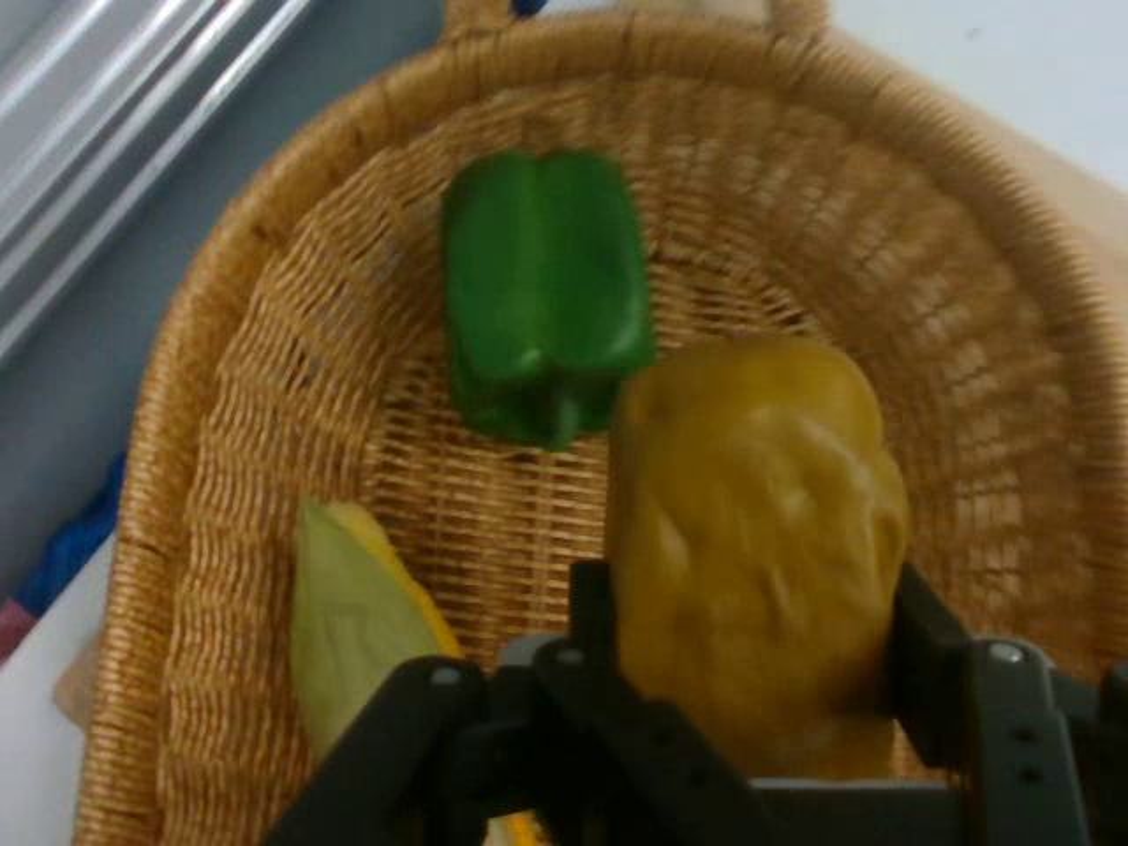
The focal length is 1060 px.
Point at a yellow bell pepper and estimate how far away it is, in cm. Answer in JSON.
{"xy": [760, 538], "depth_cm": 14.4}
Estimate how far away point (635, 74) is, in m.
0.333
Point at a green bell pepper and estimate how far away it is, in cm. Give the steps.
Pixel: (545, 291)
Edges: (543, 156), (554, 450)
Size in pixels = sqrt((554 - 543)^2 + (450 - 156)^2) = 294 px
Actual size: about 9.3 cm
Depth = focal length * actual size / size in pixels = 1060 * 9.3 / 294 = 33.5 cm
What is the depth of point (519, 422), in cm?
34.8
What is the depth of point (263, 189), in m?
0.311
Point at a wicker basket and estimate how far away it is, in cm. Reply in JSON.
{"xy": [263, 388], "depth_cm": 33.0}
